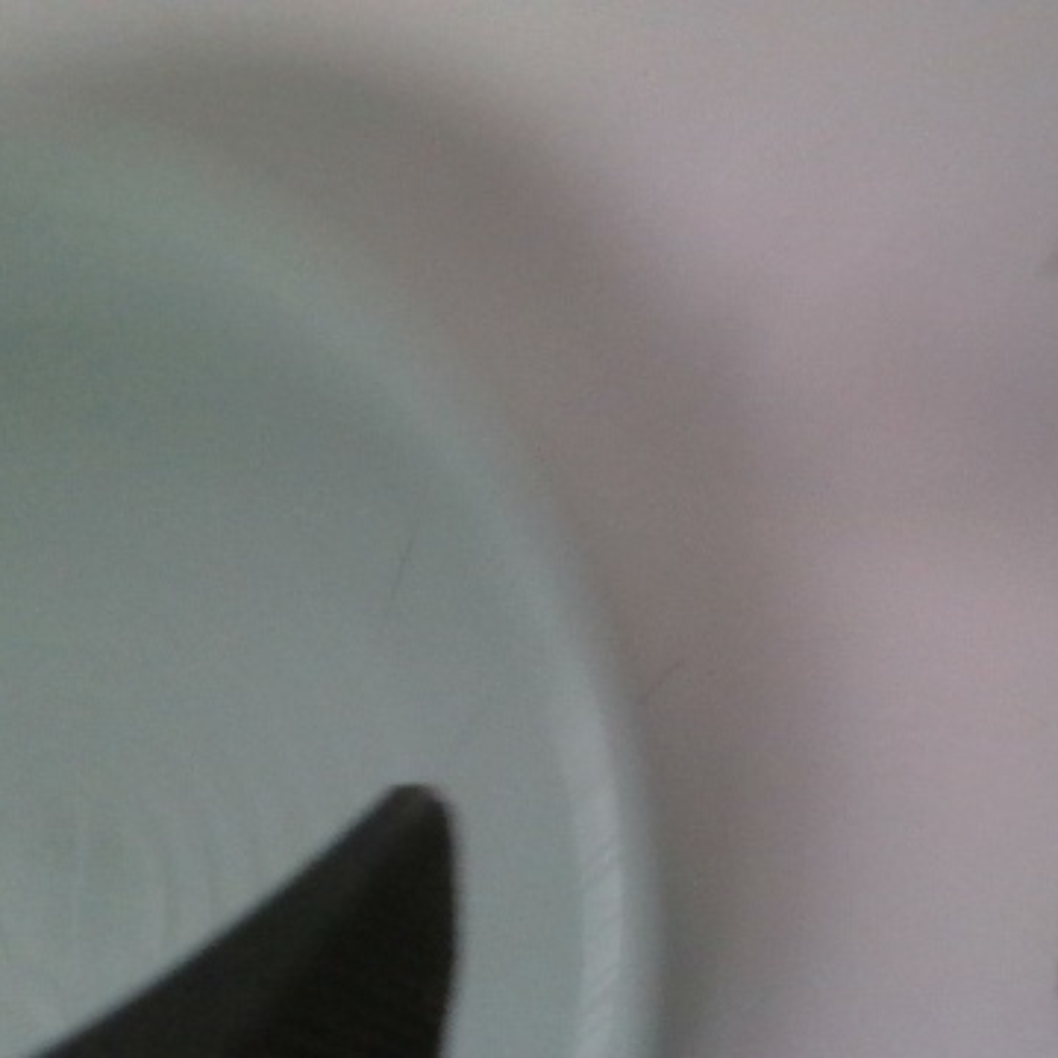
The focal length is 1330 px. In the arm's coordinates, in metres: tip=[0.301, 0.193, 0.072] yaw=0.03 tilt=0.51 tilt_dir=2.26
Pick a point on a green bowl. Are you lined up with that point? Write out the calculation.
Green bowl: at (104, 589)
Going straight down, the gripper lands at: (900, 781)
Gap right in the picture ≈ -0.119 m
Gap up in the picture ≈ 0.025 m
Picture right, in the arm's axes = (cos(yaw), sin(yaw)) = (cos(0.03), sin(0.03)) = (1.000, 0.030)
Picture up, in the arm's axes = (-sin(yaw), cos(yaw)) = (-0.030, 1.000)
Move = gap right * picture right + gap up * picture up = -0.119 * (1.000, 0.030) + 0.025 * (-0.030, 1.000) = (-0.120, 0.021) m
Goal = tip + move = (0.301, 0.193) + (-0.120, 0.021) = (0.181, 0.214) m
Distance to move = sqrt((-0.120)^2 + 0.021^2) = 0.122 m
Lined up (within 0.02 m)? 0.122 >= 0.02, so no
